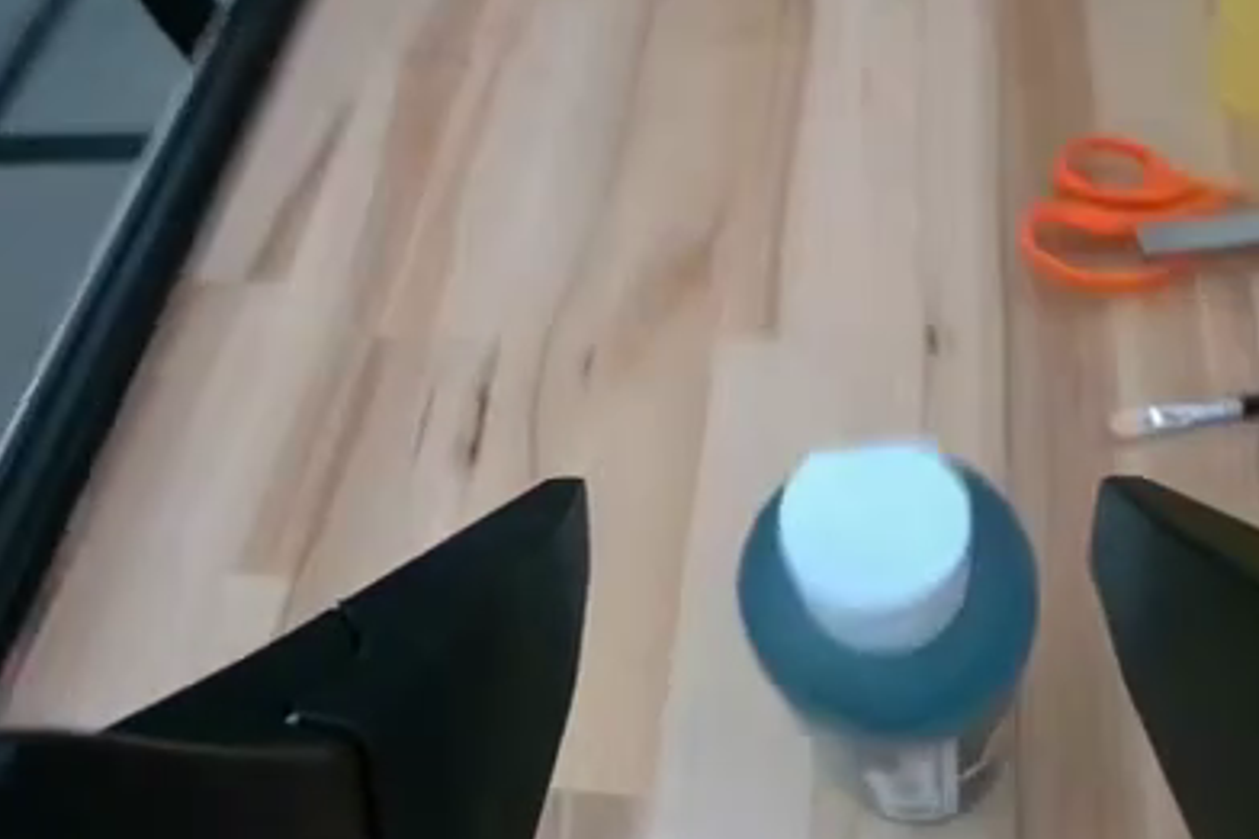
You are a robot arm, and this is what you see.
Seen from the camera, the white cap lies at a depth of 15 cm.
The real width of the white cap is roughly 3 cm.
